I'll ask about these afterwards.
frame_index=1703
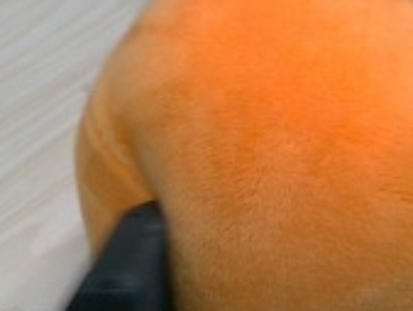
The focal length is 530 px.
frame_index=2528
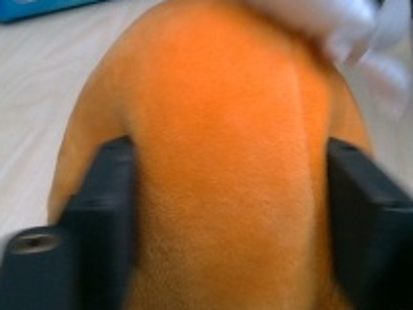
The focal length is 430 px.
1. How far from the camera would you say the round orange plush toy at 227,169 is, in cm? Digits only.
9
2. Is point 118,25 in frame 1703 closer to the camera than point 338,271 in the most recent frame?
no
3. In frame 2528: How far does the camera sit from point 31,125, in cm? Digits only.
25
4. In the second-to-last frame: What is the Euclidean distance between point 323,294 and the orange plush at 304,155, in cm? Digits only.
2
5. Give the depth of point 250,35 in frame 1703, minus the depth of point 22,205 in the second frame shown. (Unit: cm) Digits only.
-13
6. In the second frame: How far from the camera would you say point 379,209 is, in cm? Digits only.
7
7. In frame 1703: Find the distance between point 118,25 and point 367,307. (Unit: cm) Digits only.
26
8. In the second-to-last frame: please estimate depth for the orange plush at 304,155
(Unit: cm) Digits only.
8
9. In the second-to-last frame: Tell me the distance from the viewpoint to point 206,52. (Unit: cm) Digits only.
9
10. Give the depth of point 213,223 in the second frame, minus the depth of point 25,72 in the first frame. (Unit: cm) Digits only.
-20
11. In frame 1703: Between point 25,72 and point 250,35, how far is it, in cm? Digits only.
22
